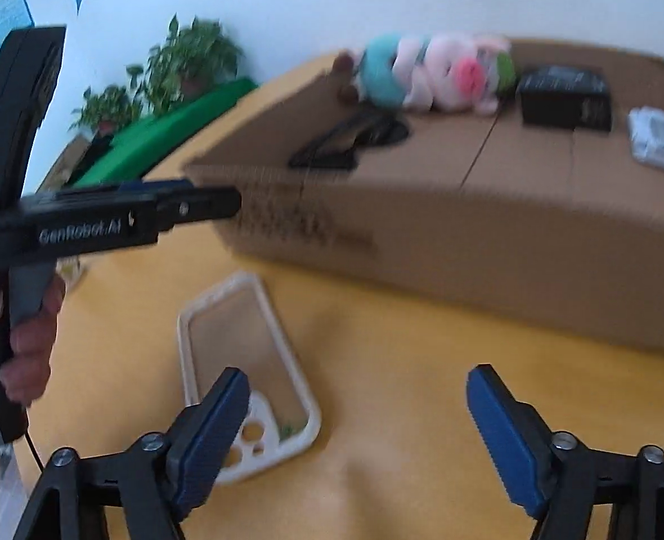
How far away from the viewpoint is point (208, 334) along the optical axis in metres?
0.240

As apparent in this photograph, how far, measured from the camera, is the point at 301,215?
18.2 cm

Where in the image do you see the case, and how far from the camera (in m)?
(246,329), 0.231 m

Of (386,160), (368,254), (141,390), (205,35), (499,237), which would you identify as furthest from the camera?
(205,35)

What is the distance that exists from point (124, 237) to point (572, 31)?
0.957 m

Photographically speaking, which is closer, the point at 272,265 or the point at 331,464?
the point at 331,464

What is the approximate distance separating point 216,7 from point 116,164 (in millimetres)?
678

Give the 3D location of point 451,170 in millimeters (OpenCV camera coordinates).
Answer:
(99, -84, 270)

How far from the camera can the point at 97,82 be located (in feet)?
5.319

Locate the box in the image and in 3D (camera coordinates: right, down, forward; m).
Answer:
[497, 246], at (0.066, -0.009, 0.127)

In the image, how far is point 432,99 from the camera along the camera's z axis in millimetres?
327

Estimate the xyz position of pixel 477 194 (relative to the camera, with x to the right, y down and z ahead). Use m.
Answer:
(0.051, -0.027, 0.112)

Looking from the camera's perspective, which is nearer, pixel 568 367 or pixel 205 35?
pixel 568 367

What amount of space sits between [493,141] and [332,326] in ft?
0.748

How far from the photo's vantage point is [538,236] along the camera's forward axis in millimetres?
111

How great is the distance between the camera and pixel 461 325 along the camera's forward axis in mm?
179

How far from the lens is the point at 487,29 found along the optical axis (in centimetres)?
66.0

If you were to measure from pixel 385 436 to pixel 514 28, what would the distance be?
931mm

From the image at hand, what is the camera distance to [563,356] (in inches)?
5.66
